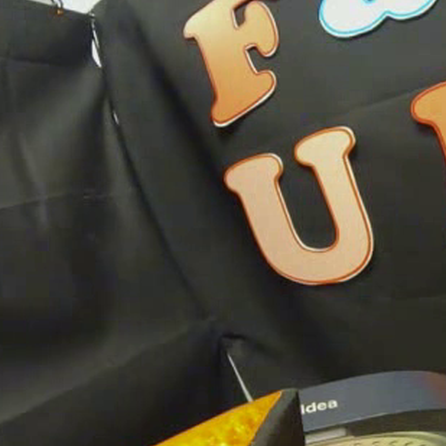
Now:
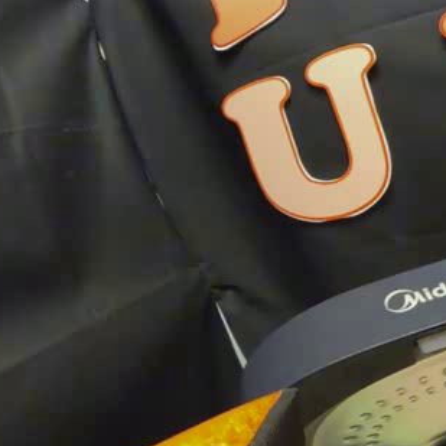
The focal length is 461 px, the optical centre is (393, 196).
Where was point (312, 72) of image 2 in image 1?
[300, 152]
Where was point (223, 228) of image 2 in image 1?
[231, 284]
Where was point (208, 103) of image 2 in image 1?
[213, 172]
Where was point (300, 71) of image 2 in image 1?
[290, 150]
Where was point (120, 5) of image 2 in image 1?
[130, 72]
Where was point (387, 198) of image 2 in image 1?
[371, 266]
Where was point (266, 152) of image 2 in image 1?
[264, 221]
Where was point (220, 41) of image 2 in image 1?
[219, 117]
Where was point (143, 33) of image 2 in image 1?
[152, 102]
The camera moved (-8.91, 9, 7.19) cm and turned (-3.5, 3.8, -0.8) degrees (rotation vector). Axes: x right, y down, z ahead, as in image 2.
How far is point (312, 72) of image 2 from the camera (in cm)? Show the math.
In image 1: (300, 152)
Lens distortion: too large to triangulate
Estimated depth ~ 79.4 cm
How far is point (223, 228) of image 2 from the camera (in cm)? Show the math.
In image 1: (231, 284)
Lens distortion: too large to triangulate
Estimated depth ~ 95.7 cm
